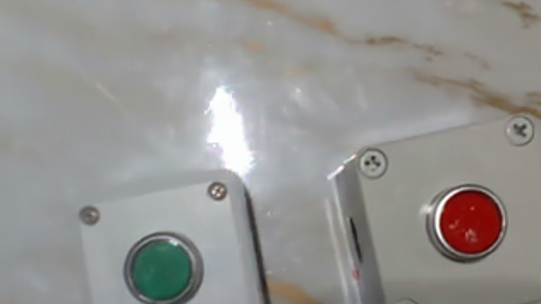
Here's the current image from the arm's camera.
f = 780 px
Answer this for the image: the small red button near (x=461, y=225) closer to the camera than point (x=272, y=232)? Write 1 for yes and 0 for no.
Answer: 1
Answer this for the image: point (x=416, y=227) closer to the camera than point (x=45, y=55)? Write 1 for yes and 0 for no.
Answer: 1
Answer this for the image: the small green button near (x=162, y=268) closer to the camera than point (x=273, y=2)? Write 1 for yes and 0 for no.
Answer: 1
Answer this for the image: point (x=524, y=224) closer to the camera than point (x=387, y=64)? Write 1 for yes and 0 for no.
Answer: 1
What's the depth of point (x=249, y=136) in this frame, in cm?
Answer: 39.1 cm.
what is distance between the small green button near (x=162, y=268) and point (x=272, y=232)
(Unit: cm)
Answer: 9.5 cm.
